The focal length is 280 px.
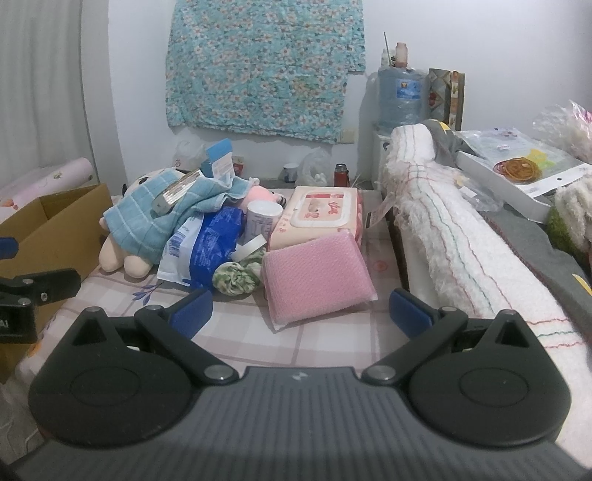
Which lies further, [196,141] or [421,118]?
[196,141]

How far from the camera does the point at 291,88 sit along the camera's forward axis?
1.612 meters

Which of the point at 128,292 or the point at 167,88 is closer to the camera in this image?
the point at 128,292

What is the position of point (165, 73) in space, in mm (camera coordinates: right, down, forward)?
(-998, -1142, 1611)

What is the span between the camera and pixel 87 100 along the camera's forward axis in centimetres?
119.1

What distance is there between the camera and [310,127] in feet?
5.658

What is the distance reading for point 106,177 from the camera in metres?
1.437

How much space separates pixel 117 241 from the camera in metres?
0.331

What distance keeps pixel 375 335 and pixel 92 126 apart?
1.878m

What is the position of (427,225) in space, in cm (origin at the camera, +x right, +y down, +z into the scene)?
(12.1, -0.3, 24.8)

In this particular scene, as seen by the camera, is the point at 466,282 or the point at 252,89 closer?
the point at 466,282

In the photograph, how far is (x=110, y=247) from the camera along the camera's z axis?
34.5cm

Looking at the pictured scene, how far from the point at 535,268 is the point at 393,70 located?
4.817ft

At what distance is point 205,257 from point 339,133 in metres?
1.591

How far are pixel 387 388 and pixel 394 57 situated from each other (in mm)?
1675

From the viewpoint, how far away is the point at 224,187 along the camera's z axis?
0.365 metres

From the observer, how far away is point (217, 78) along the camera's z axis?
5.265 feet

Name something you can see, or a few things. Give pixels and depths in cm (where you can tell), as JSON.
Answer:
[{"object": "pink mesh sponge", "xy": [315, 281]}, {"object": "wipes pack", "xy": [319, 211], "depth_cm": 38.7}]
